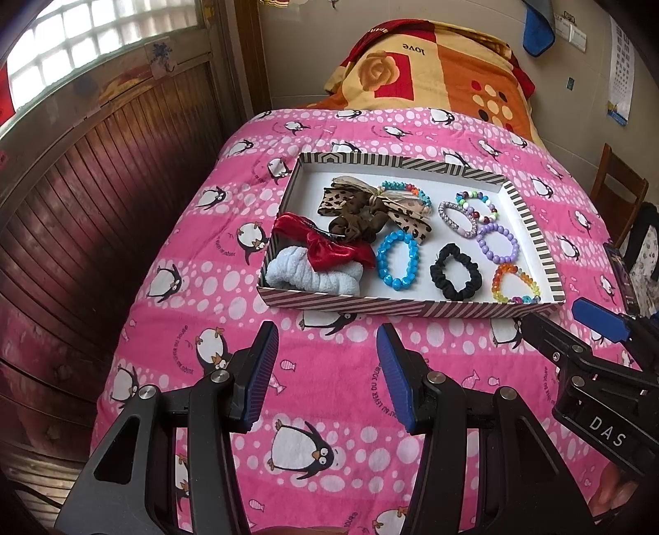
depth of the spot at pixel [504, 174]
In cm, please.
It's about 35.3 cm away.
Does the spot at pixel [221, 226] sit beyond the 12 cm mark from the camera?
Yes
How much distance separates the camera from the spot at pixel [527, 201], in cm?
Around 32.5 cm.
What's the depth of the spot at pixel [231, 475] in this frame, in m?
0.043 m, roughly.
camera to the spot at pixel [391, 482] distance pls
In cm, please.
The spot at pixel [391, 482] sits about 14.5 cm away.
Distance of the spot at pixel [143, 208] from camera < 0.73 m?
Yes
